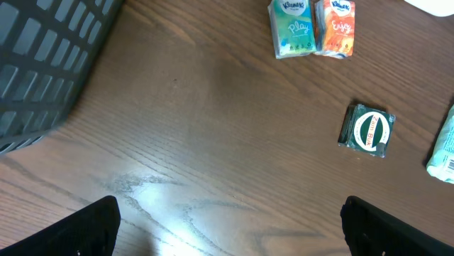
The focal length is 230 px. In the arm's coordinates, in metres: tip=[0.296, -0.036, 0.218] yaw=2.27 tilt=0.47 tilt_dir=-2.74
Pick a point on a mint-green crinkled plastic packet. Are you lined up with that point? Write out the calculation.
Mint-green crinkled plastic packet: at (291, 13)
Spot straight below the gripper: (203, 150)
Error right in the picture ≈ 0.109 m
Error up in the picture ≈ 0.183 m
Picture right, in the arm's axes = (cos(yaw), sin(yaw)) = (cos(2.27), sin(2.27)) = (-0.644, 0.765)
Picture up, in the arm's axes = (-sin(yaw), cos(yaw)) = (-0.765, -0.644)
Move = error right × picture right + error up × picture up = 0.109 × (-0.644, 0.765) + 0.183 × (-0.765, -0.644) = (-0.210, -0.034) m
New position = tip + move = (0.296, -0.036) + (-0.210, -0.034) = (0.086, -0.070) m
Length of the move = √((-0.210)² + (-0.034)²) = 0.213 m
Lined up (within 0.02 m)? 0.213 ≥ 0.02, so no
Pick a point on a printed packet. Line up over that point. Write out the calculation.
Printed packet: at (335, 11)
Spot straight below the gripper: (203, 150)
Error right in the picture ≈ 0.168 m
Error up in the picture ≈ 0.188 m
Picture right, in the arm's axes = (cos(yaw), sin(yaw)) = (cos(2.27), sin(2.27)) = (-0.644, 0.765)
Picture up, in the arm's axes = (-sin(yaw), cos(yaw)) = (-0.765, -0.644)
Move = error right × picture right + error up × picture up = 0.168 × (-0.644, 0.765) + 0.188 × (-0.765, -0.644) = (-0.252, 0.007) m
New position = tip + move = (0.296, -0.036) + (-0.252, 0.007) = (0.044, -0.029) m
Length of the move = √((-0.252)² + 0.007²) = 0.252 m
Lined up already (within 0.02 m)? 0.252 ≥ 0.02, so no
